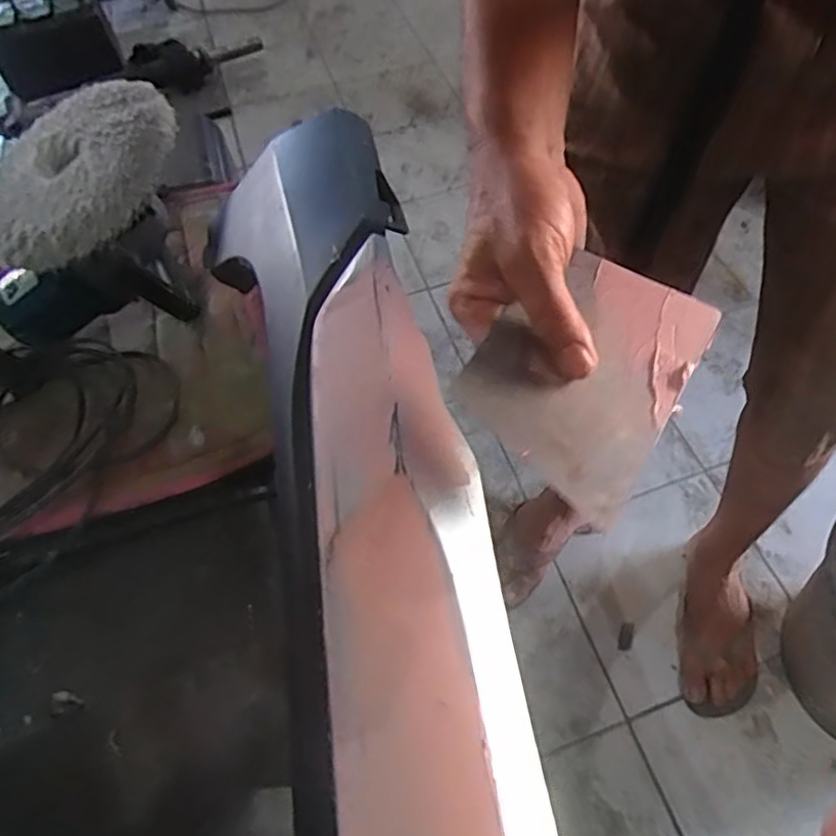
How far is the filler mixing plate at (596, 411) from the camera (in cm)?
33.0
